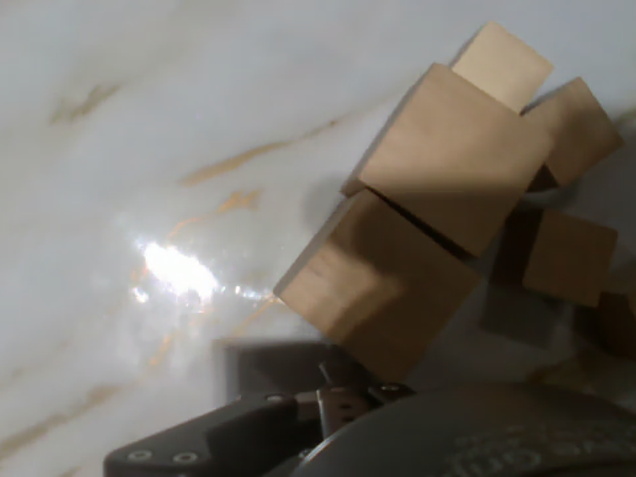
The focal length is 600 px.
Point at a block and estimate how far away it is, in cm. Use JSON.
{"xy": [376, 285], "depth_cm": 20.5}
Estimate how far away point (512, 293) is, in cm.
25.1
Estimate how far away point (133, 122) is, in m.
0.26
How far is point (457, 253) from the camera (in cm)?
21.7
